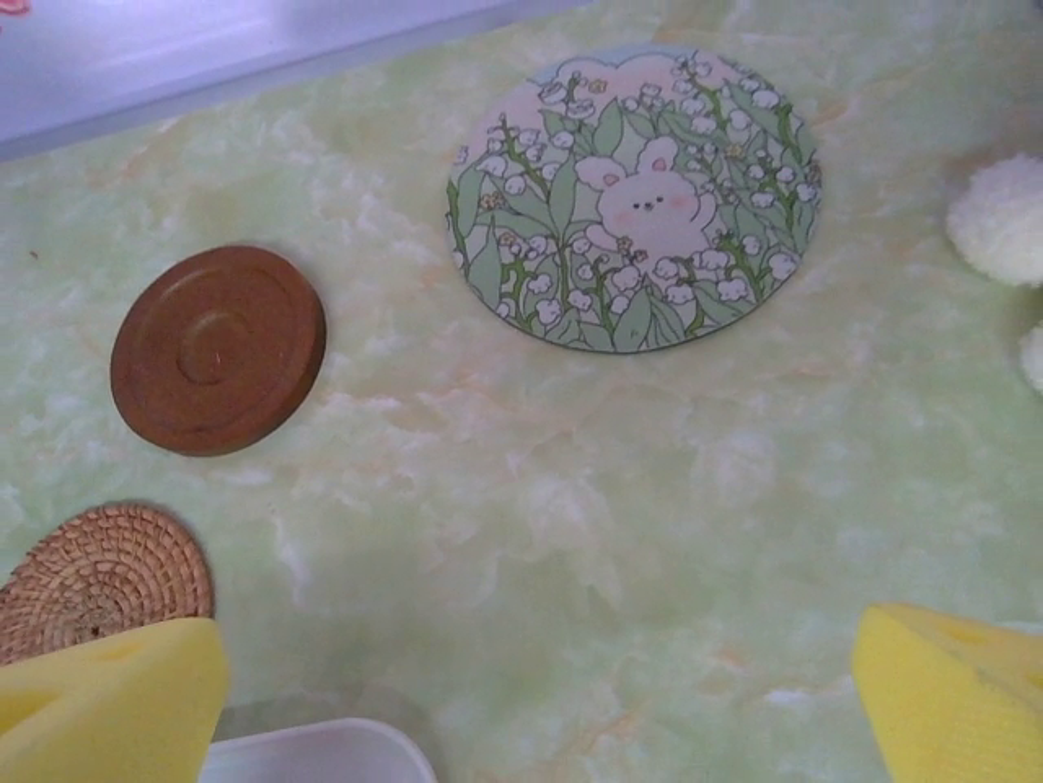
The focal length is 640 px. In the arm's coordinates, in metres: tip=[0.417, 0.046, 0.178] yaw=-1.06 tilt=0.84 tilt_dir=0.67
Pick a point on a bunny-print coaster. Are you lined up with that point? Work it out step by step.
Bunny-print coaster: at (636, 196)
Going straight down, the gripper lands at: (611, 649)
Gap right in the image ≈ 0.026 m
Gap up in the image ≈ 0.204 m
Image right, in the arm's axes = (cos(yaw), sin(yaw)) = (cos(-1.06), sin(-1.06)) = (0.489, -0.872)
Image up, in the arm's axes = (-sin(yaw), cos(yaw)) = (0.872, 0.489)
Move = gap right × image right + gap up × image up = 0.026 × (0.489, -0.872) + 0.204 × (0.872, 0.489) = (0.191, 0.077) m
Goal = tip + move = (0.417, 0.046) + (0.191, 0.077) = (0.608, 0.123) m
Length of the move = √(0.191² + 0.077²) = 0.206 m
Lined up (within 0.02 m)? 0.206 ≥ 0.02, so no
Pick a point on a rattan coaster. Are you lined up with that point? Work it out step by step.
Rattan coaster: at (121, 570)
Going straight down, the gripper lands at: (611, 649)
Gap right in the image ≈ -0.215 m
Gap up in the image ≈ 0.036 m
Image right, in the arm's axes = (cos(yaw), sin(yaw)) = (cos(-1.06), sin(-1.06)) = (0.489, -0.872)
Image up, in the arm's axes = (-sin(yaw), cos(yaw)) = (0.872, 0.489)
Move = gap right × image right + gap up × image up = -0.215 × (0.489, -0.872) + 0.036 × (0.872, 0.489) = (-0.074, 0.205) m
Goal = tip + move = (0.417, 0.046) + (-0.074, 0.205) = (0.343, 0.251) m
Length of the move = √((-0.074)² + 0.205²) = 0.218 m
Lined up (within 0.02 m)? 0.218 ≥ 0.02, so no
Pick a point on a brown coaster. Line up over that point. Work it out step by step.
Brown coaster: at (219, 349)
Going straight down, the gripper lands at: (611, 649)
Gap right in the image ≈ -0.182 m
Gap up in the image ≈ 0.140 m
Image right, in the arm's axes = (cos(yaw), sin(yaw)) = (cos(-1.06), sin(-1.06)) = (0.489, -0.872)
Image up, in the arm's axes = (-sin(yaw), cos(yaw)) = (0.872, 0.489)
Move = gap right × image right + gap up × image up = -0.182 × (0.489, -0.872) + 0.140 × (0.872, 0.489) = (0.033, 0.227) m
Goal = tip + move = (0.417, 0.046) + (0.033, 0.227) = (0.450, 0.273) m
Length of the move = √(0.033² + 0.227²) = 0.229 m
Lined up before the move (within 0.02 m)? 0.229 ≥ 0.02, so no
